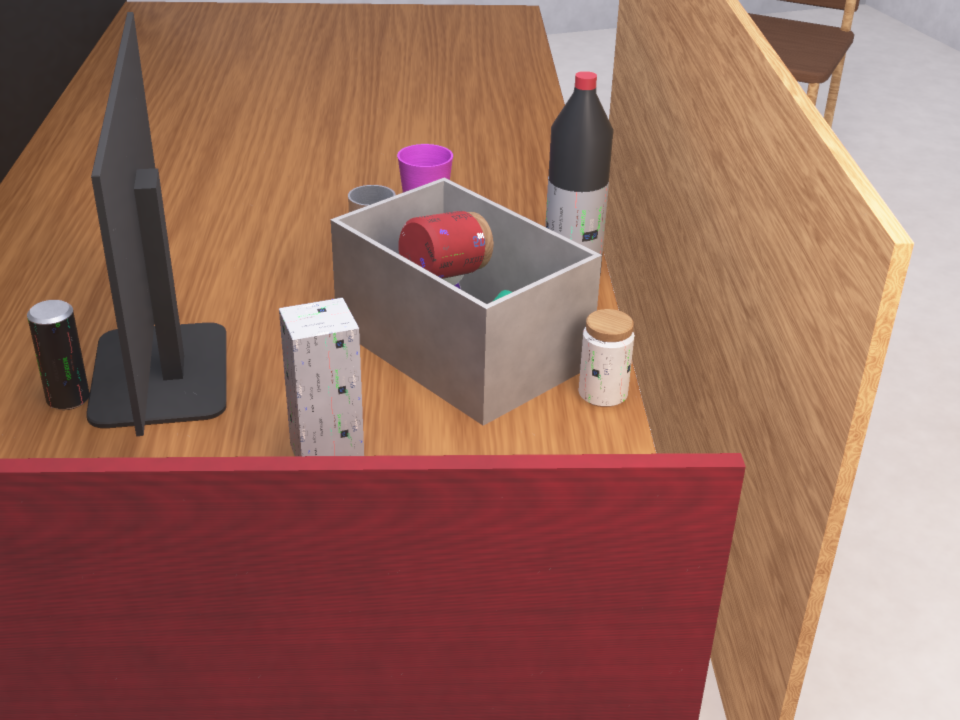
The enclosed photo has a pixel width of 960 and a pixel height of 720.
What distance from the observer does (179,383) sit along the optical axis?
5.001 feet

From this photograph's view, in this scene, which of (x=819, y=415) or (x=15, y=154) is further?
(x=15, y=154)

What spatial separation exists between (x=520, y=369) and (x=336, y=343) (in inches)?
10.97

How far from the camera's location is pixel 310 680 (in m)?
1.21

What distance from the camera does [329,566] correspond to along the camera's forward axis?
112.4 centimetres

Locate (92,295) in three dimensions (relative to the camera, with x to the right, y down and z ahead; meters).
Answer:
(-0.561, -0.093, 1.721)

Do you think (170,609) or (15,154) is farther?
(15,154)

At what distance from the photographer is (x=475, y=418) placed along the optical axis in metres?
1.49

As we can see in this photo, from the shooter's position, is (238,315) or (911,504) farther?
(911,504)

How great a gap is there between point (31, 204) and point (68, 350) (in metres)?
0.62

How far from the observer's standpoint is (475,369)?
4.748 ft

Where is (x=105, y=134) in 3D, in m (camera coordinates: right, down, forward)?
(-0.381, -0.230, 1.210)

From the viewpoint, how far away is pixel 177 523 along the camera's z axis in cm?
108.7

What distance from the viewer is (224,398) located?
4.919 ft

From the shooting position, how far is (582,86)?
1.63 metres

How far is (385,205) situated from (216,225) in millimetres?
418

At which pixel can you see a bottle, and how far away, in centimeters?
(580, 167), 166.5 centimeters

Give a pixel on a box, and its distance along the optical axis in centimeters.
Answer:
[322, 379], 132.0 centimeters

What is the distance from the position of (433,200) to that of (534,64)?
1.00m
